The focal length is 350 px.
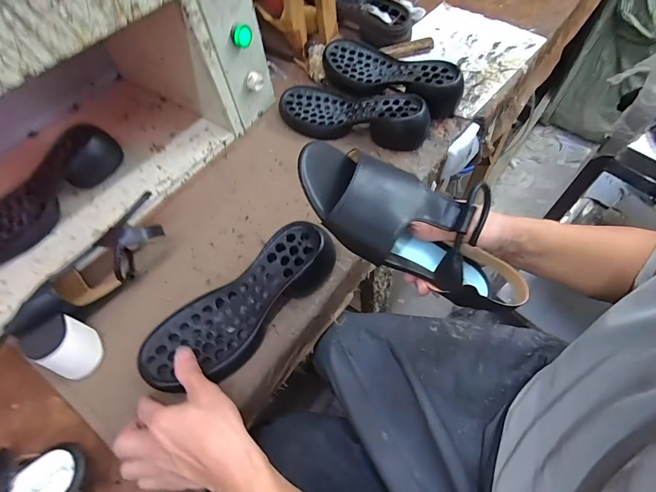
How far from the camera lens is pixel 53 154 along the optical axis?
0.521 meters

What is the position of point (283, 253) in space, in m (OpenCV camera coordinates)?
(-0.052, 0.009, 0.417)

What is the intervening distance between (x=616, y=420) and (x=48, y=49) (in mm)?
589

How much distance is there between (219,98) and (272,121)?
10.3cm

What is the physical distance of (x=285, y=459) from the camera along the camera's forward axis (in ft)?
1.420

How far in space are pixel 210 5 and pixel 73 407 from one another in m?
0.504

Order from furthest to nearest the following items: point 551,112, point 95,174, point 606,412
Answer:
1. point 551,112
2. point 95,174
3. point 606,412

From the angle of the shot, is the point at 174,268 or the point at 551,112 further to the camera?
the point at 551,112

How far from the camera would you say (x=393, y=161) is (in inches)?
21.11

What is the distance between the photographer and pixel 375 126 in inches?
21.30

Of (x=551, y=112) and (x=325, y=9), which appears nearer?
(x=325, y=9)

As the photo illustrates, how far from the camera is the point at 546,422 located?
1.052ft

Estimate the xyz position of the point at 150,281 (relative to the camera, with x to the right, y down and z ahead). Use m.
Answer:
(-0.232, 0.047, 0.465)

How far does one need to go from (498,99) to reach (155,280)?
0.610 meters

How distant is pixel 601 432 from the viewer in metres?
0.267

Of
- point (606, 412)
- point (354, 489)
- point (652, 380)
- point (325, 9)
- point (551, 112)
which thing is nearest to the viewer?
point (652, 380)

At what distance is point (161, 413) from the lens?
325mm

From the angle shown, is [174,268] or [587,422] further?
[174,268]

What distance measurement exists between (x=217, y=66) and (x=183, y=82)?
88 millimetres

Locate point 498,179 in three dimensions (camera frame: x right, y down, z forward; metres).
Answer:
(0.670, -0.259, 1.340)

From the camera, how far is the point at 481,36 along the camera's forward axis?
26.41 inches

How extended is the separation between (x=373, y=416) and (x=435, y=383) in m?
0.089

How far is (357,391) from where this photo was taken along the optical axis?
17.64 inches
